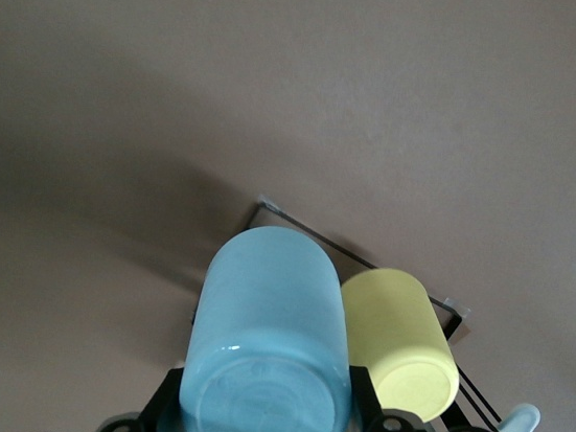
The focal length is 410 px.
How far is the point at x=143, y=136 from me, looking through this camera (centimeters)?
=> 33.2
The light blue cup at pixel x=266, y=365 or the point at x=352, y=274: which one is nearer the camera?
=> light blue cup at pixel x=266, y=365
Give me the direct distance from the point at x=143, y=136 to the light blue cup at pixel x=266, y=365. Give it in centimeters.
=> 25.9
Which is farther from the spot the photo was taken from, the point at x=448, y=281 or the point at x=160, y=0?
=> point at x=448, y=281
Distance of the point at x=306, y=222 relative to the point at x=28, y=73 (centimeters)?
=> 24.7
How far are the point at x=352, y=274 and the point at x=448, y=281 from each other (centimeters)?
=> 9.7
